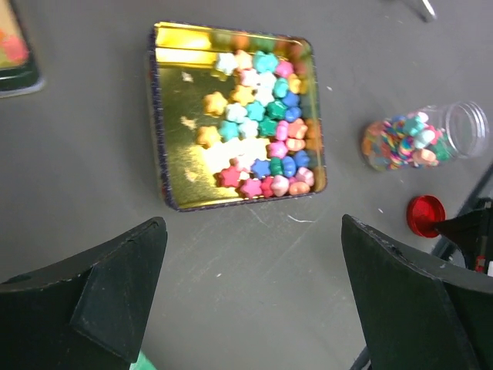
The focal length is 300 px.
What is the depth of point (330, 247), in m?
0.392
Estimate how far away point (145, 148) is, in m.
0.305
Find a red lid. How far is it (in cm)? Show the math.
Location: (425, 208)
Edges: (426, 195), (426, 237)
Apparent size = 237 - 195 = 42 px
Real size ≈ 6.3 cm
Distance = focal length · real size / apparent size = 300 · 6.3 / 42 = 45.0 cm
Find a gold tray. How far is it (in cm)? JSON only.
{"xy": [183, 50], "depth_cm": 31.5}
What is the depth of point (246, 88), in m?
0.332
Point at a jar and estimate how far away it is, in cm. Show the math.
Location: (434, 135)
Edges: (418, 110), (431, 166)
Apparent size = √((431 - 418)² + (166 - 110)²) = 57 px
Real size ≈ 6.7 cm
Distance = focal length · real size / apparent size = 300 · 6.7 / 57 = 35.3 cm
